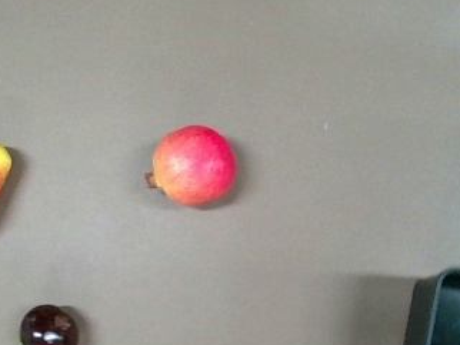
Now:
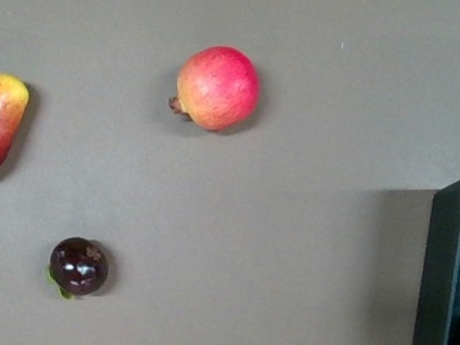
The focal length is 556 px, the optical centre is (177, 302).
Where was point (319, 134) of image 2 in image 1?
[298, 214]
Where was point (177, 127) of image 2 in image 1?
[156, 199]
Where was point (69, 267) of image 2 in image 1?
[37, 335]
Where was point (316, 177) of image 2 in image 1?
[293, 257]
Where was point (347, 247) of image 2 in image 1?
[323, 330]
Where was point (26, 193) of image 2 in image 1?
[5, 255]
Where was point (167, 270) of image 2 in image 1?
[138, 341]
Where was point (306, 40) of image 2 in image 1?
[289, 119]
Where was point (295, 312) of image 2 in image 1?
out of view
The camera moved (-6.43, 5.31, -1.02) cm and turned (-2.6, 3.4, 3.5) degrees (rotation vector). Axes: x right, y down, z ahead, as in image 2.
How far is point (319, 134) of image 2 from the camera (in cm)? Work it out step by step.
Same point in image 1: (298, 214)
Lens distortion: small
Without the rotation = (298, 214) rotated by (2.6, -3.4, -3.5) degrees = (258, 183)
Disparity in x = 258 - 319 = -61 px
Pixels from centre = 258 - 177 = 81 px
Depth = (focal length × move right - pixels from centre × move ahead) / disparity = (556 × (-6.43) - 81 × (-1.02)) / (-61) = (-3575.08 - (-82.62)) / (-61) = -3492.46 / (-61) = 57.3 cm
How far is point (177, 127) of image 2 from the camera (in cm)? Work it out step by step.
Same point in image 1: (156, 199)
Lens distortion: small
Without the rotation = (156, 199) rotated by (2.6, -3.4, -3.5) degrees = (115, 175)
Disparity in x = 115 - 177 = -62 px
Pixels from centre = 115 - 177 = -62 px
Depth = (focal length × move right - pixels from centre × move ahead) / disparity = (556 × (-6.43) - (-62) × (-1.02)) / (-62) = (-3575.08 - 63.24) / (-62) = -3638.32 / (-62) = 58.7 cm
